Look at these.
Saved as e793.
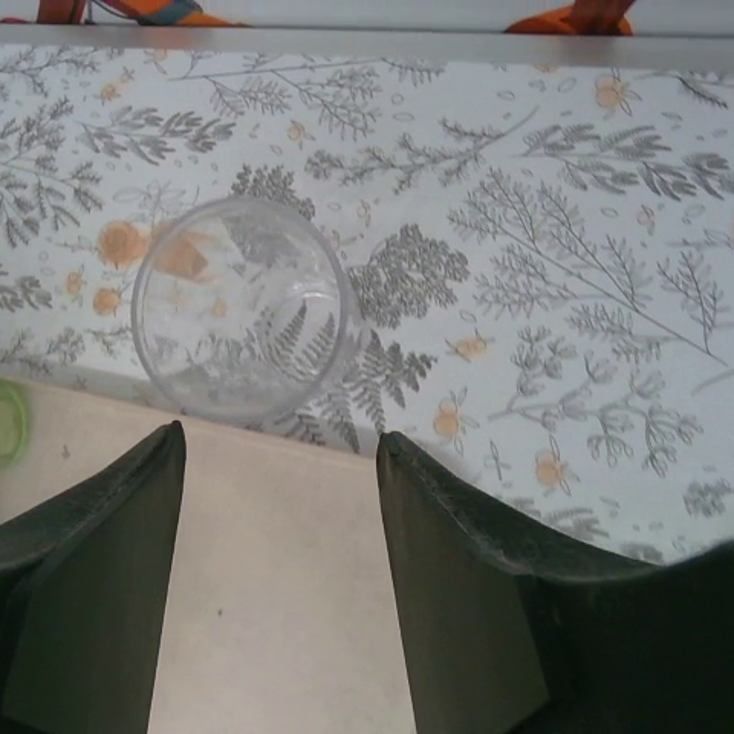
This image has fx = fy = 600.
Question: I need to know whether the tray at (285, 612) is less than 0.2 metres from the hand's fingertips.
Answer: no

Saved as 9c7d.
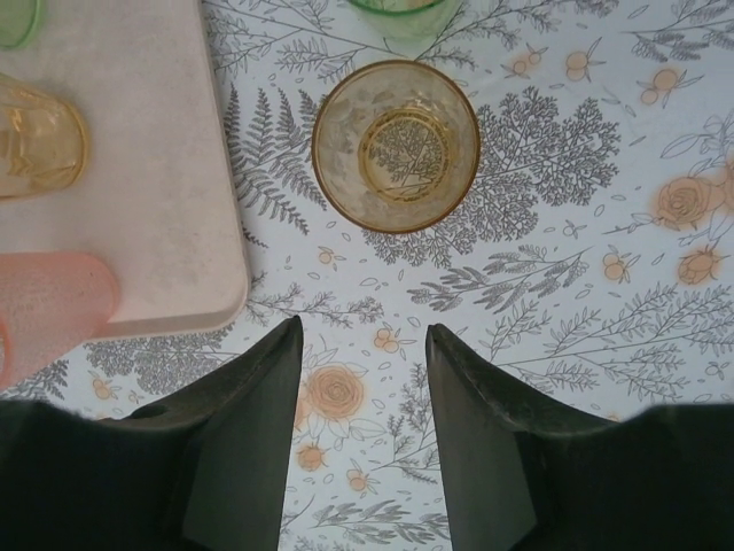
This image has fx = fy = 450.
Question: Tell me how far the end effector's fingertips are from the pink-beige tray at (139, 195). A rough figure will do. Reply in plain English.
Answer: The distance separating the pink-beige tray at (139, 195) from the fingertips is 0.22 metres.

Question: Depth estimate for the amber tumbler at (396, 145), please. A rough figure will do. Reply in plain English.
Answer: The amber tumbler at (396, 145) has a depth from the camera of 0.27 metres.

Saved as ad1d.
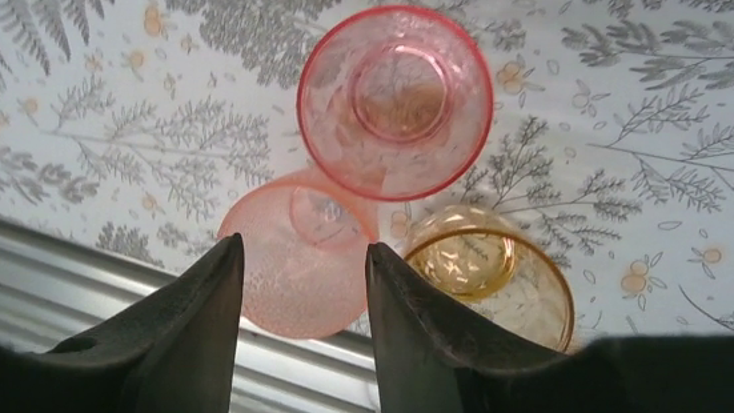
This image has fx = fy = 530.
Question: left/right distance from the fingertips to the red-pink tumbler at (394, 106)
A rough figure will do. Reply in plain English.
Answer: The lateral offset of the red-pink tumbler at (394, 106) from the gripper fingertips is 0.05 metres right.

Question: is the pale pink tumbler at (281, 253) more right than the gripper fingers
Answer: no

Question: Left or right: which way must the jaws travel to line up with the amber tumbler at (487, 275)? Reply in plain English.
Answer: In the photo, the amber tumbler at (487, 275) is found to the right of the gripper.

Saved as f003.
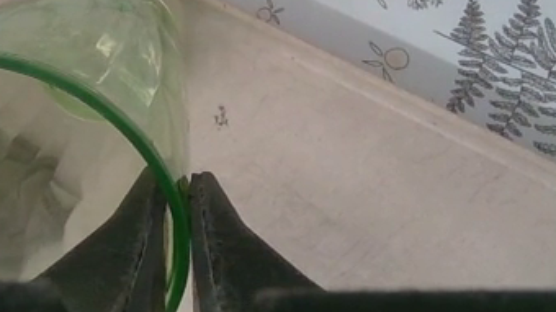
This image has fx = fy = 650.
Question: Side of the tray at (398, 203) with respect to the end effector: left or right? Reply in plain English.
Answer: Aligning the TCP with the tray at (398, 203) requires a shift to the right.

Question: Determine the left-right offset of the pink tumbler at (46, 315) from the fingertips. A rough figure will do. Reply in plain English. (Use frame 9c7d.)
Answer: To line the gripper up with the pink tumbler at (46, 315), it needs to move 0.17 metres left.

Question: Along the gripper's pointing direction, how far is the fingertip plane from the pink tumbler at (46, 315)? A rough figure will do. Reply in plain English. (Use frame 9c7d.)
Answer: Along the gripper's pointing direction, the pink tumbler at (46, 315) lies ahead of the fingertips by 0.06 metres.

